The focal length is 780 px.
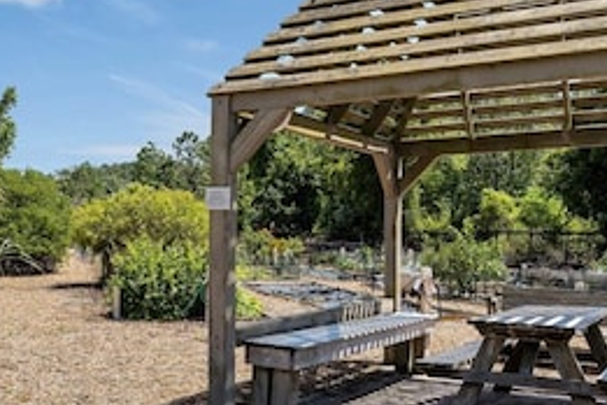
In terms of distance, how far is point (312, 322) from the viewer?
7.11 metres

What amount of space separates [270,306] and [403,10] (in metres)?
8.66

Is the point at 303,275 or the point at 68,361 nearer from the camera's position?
the point at 68,361

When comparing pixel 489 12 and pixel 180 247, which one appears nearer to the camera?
pixel 489 12

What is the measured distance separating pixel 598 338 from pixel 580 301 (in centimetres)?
87

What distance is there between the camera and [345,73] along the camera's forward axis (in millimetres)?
5698

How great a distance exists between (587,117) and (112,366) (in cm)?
559

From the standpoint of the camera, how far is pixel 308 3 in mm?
6414

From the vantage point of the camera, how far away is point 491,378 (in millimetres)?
6084

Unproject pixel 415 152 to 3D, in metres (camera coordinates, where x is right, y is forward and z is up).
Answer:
(1.23, 9.06, 0.55)

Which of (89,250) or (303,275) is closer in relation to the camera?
(89,250)

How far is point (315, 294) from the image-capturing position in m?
15.7

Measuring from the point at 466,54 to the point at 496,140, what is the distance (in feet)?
11.5

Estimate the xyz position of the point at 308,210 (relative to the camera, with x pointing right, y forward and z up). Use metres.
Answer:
(0.12, 36.63, -0.41)

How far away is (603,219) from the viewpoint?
26974mm

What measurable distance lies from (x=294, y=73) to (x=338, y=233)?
2745 cm

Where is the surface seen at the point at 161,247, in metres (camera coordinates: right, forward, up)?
(-2.56, 13.83, -0.82)

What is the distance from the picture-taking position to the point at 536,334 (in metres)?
6.03

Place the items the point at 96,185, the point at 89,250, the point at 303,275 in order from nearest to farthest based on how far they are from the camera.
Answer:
the point at 89,250 < the point at 303,275 < the point at 96,185

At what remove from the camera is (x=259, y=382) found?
19.8 ft

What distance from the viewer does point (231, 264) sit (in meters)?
5.86

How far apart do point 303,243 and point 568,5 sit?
2355cm

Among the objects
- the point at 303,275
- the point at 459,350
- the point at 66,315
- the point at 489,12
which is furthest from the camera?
the point at 303,275
